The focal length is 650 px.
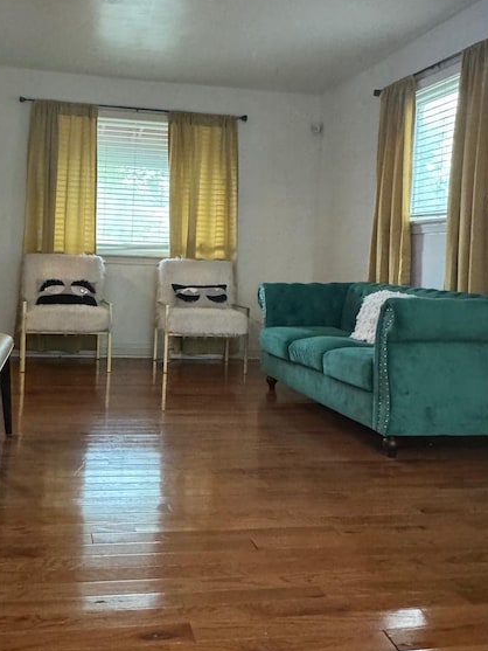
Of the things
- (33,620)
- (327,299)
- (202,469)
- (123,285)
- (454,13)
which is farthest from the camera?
(123,285)

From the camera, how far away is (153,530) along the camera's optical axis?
2091 mm

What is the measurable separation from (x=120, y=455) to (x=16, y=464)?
0.44 metres

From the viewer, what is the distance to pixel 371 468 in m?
2.91

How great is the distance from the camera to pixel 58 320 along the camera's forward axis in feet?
15.7

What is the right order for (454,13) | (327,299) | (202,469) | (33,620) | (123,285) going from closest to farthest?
1. (33,620)
2. (202,469)
3. (454,13)
4. (327,299)
5. (123,285)

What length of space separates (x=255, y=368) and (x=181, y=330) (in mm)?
888

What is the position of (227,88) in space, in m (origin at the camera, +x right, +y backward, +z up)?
(-0.15, -5.79, 2.17)

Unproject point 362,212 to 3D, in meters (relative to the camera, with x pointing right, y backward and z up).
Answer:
(0.95, -5.28, 0.92)

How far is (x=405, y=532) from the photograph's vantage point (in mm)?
2215

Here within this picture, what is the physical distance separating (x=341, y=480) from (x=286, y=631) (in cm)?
118

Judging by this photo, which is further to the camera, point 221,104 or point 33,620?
point 221,104

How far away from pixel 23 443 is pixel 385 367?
1686mm

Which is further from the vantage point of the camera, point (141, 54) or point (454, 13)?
point (141, 54)

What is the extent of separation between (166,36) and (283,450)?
9.96 ft

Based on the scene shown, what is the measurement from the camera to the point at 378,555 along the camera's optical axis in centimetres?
202

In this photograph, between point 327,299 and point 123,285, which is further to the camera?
point 123,285

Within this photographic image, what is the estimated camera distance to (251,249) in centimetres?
603

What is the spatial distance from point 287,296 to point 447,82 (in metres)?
1.73

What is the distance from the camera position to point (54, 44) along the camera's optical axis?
4.64 meters

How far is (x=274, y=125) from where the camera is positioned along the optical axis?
5.97 meters

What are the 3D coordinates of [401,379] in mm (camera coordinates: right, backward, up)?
(712, -3056, -239)

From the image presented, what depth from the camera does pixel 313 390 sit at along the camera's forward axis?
147 inches
